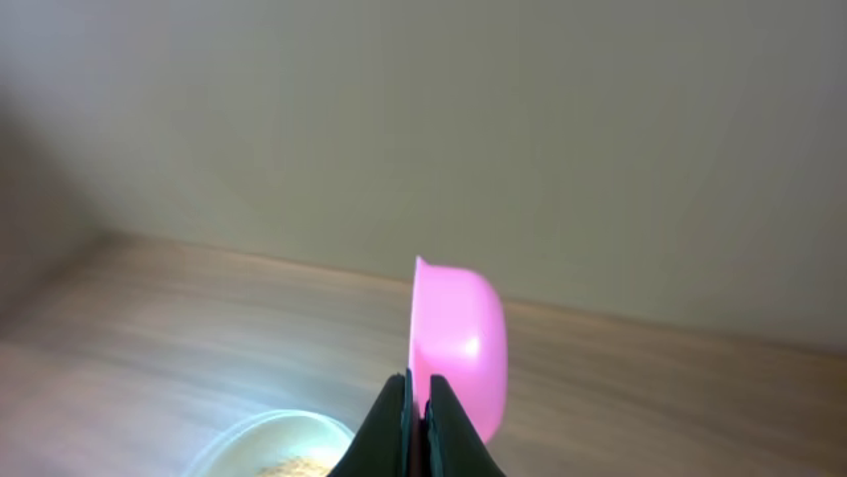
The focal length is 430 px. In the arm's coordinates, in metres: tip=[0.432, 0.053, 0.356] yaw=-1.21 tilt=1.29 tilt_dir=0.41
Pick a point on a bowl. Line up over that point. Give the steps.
Bowl: at (278, 436)
Where the gripper would land: below the picture
Error right in the picture ≈ -0.188 m
Error up in the picture ≈ 0.135 m
Picture right, in the arm's axes = (cos(yaw), sin(yaw)) = (cos(-1.21), sin(-1.21)) = (0.353, -0.936)
Picture up, in the arm's axes = (-sin(yaw), cos(yaw)) = (0.936, 0.353)
Move = error right · picture right + error up · picture up = -0.188 · (0.353, -0.936) + 0.135 · (0.936, 0.353) = (0.060, 0.224) m
Goal = tip + move = (0.432, 0.053) + (0.060, 0.224) = (0.492, 0.277) m
Distance to move = √(0.060² + 0.224²) = 0.232 m
Already lined up (within 0.02 m)? 0.232 ≥ 0.02, so no
